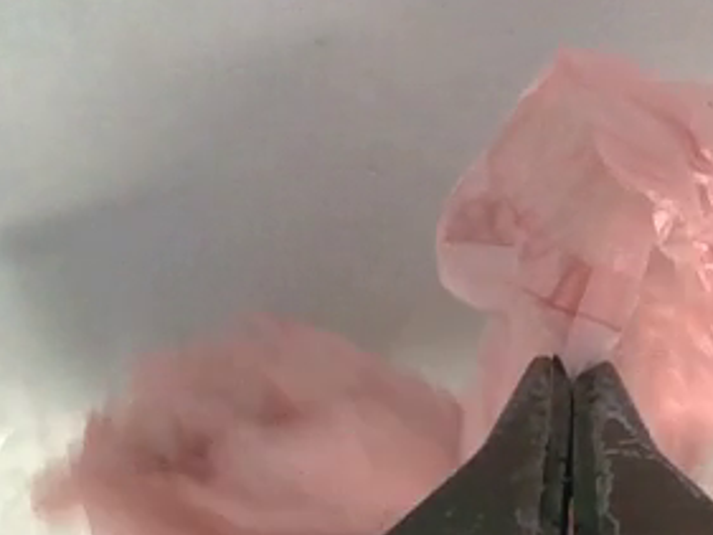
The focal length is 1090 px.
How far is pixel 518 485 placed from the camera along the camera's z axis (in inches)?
3.82

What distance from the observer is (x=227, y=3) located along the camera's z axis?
19.9 cm

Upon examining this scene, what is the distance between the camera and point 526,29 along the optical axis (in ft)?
0.75

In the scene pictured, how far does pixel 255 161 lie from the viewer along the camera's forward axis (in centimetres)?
21.5

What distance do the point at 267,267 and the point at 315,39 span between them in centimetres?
4.7

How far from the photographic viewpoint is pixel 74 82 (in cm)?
19.4

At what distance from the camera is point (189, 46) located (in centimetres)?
20.0

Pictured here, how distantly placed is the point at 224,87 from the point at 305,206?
31mm

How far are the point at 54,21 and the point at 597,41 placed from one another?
0.376 feet

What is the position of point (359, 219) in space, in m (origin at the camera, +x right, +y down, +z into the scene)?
(0.002, -0.010, 0.231)

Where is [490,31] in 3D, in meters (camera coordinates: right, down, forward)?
(0.029, -0.049, 0.226)

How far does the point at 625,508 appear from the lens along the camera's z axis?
8.9cm

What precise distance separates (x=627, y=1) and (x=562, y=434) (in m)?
0.15

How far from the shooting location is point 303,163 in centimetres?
22.0

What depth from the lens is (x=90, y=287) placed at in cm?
21.1

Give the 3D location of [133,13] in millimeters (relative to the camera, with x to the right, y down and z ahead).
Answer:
(-36, -43, 193)
